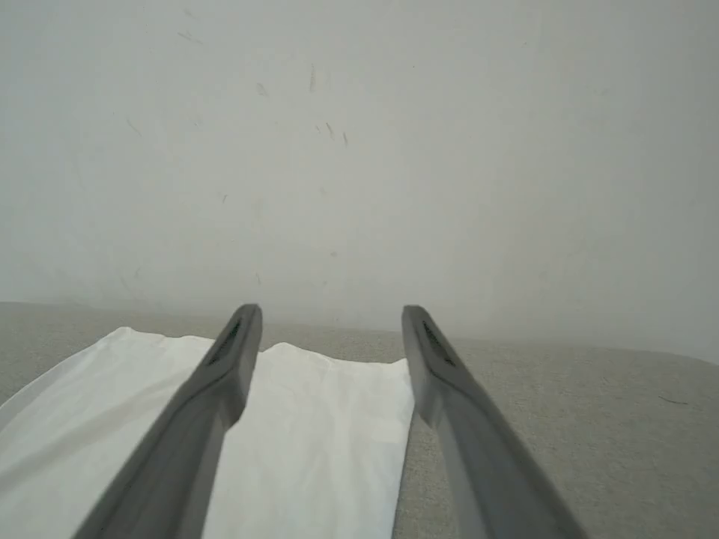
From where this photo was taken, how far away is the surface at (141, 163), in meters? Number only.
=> 0.500
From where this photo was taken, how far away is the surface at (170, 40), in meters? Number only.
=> 0.418
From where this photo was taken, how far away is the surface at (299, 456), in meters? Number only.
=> 0.251
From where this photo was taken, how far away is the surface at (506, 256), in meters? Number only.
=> 0.466
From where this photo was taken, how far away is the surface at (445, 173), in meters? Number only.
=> 0.434
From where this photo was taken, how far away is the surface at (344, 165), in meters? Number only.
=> 0.451
